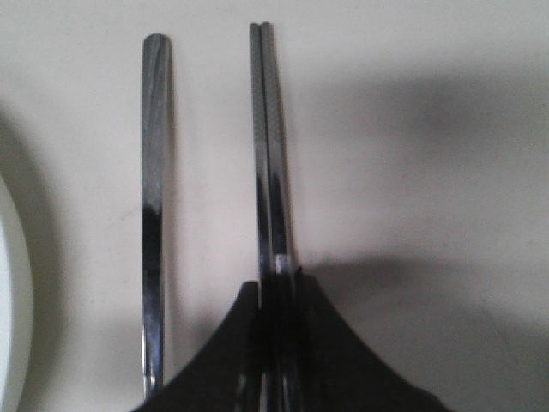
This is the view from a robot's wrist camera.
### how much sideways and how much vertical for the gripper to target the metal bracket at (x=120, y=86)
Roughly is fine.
Metal bracket not visible.

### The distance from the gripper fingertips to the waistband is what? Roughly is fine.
Not in this picture.

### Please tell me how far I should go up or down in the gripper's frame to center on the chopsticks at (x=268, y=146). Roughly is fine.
Up: 4 cm.

